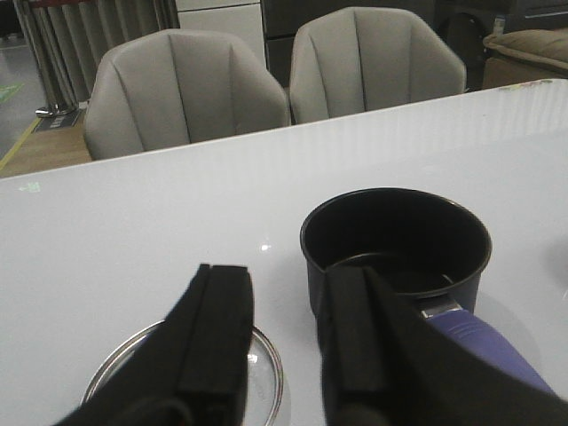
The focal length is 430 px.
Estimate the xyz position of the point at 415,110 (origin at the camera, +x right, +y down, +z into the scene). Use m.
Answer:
(0.280, -0.177, 0.935)

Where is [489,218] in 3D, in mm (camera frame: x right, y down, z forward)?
(264, 33, 565)

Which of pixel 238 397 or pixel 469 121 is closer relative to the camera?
pixel 238 397

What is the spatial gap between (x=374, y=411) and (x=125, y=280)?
496mm

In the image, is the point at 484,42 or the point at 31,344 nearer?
the point at 31,344

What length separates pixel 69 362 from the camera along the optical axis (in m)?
0.425

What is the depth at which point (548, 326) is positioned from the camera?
0.407 meters

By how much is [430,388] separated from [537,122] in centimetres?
90.1

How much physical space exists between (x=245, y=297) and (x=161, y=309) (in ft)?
1.352

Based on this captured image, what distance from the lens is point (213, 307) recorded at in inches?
3.63

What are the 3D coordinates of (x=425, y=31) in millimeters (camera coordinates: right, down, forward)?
(381, -438, 1188)

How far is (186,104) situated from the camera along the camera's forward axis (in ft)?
3.748

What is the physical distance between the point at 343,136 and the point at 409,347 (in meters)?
0.793

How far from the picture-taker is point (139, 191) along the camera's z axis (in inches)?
28.58

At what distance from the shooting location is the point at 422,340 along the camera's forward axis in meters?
0.080

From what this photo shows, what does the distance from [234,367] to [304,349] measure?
353 millimetres

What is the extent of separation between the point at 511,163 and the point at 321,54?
64.0cm

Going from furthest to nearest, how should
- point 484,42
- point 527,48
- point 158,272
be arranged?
point 484,42 > point 527,48 > point 158,272

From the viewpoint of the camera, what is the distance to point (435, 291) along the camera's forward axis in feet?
1.084

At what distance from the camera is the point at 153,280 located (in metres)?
0.520

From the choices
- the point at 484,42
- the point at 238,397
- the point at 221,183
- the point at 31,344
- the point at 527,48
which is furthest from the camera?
the point at 484,42

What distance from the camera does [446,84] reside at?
1180mm
